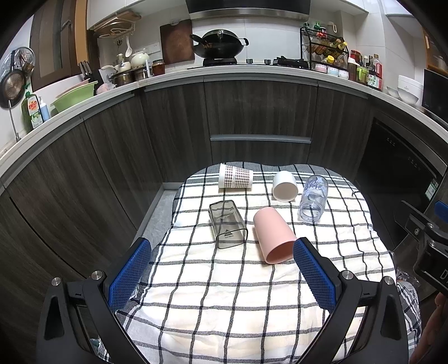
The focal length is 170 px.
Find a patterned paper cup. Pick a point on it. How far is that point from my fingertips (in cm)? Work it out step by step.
Where the fingertips would meet: pixel (221, 234), depth ~ 13.1 cm
Patterned paper cup: pixel (232, 177), depth ~ 46.6 cm
Ahead = object depth - fingertip depth = 46.6 - 13.1 = 33.5 cm
Right of the fingertips ~ 2.9 cm
Down from the fingertips ~ -6.8 cm
Straight-line distance = sqrt(ahead**2 + right**2 + down**2) = sqrt(33.5**2 + 2.9**2 + (-6.8)**2) = 34.3 cm
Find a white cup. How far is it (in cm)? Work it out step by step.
Position in the image: (285, 190)
Edges: (285, 170), (285, 202)
Apparent size = 202 - 170 = 32 px
Physical size ~ 8.4 cm
Depth = focal length * physical size / apparent size = 170 * 8.4 / 32 = 44.6 cm
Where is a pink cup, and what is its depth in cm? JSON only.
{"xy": [276, 237], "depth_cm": 29.4}
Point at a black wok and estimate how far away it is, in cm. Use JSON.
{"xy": [220, 49], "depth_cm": 76.2}
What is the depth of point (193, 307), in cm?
25.7
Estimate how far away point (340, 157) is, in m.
0.907
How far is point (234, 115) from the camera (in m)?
0.856
